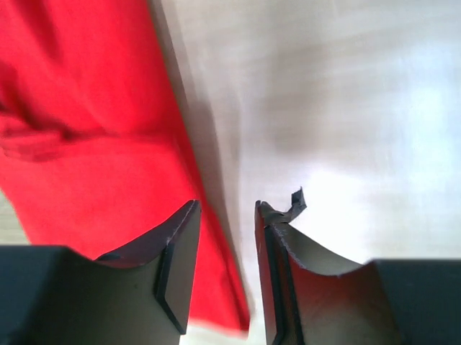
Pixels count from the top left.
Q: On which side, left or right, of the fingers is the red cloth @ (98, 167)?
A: left
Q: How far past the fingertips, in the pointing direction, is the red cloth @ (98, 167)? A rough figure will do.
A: 5 cm
